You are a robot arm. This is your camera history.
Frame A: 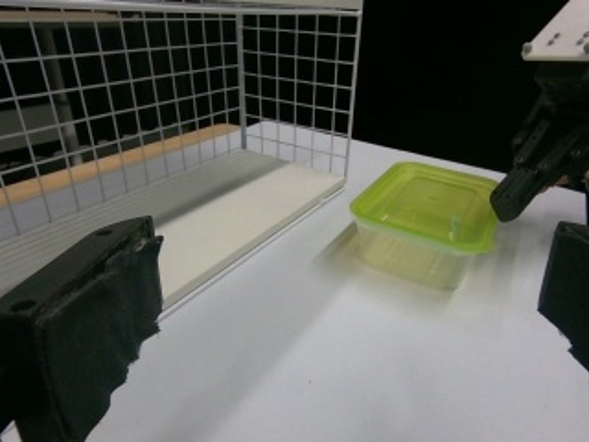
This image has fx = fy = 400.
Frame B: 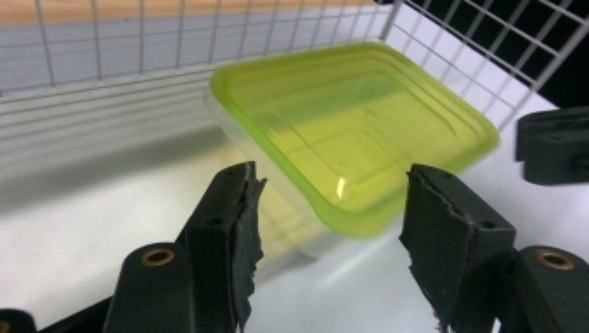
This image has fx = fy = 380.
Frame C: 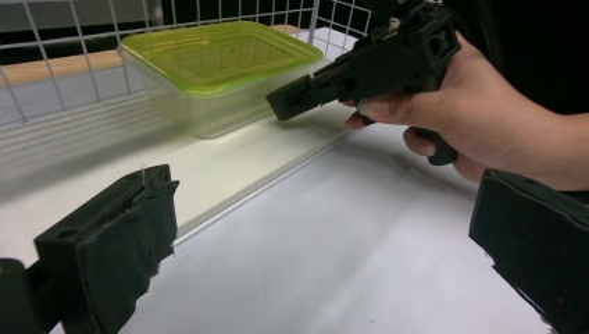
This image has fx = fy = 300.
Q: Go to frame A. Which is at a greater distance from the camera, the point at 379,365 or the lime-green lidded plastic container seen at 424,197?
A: the lime-green lidded plastic container seen at 424,197
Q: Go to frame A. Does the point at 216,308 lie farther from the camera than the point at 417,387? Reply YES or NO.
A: YES
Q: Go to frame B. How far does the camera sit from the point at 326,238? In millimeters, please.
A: 215 millimeters
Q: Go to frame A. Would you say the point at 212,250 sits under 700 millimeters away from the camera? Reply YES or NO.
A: YES
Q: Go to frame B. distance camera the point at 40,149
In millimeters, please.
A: 185 millimeters
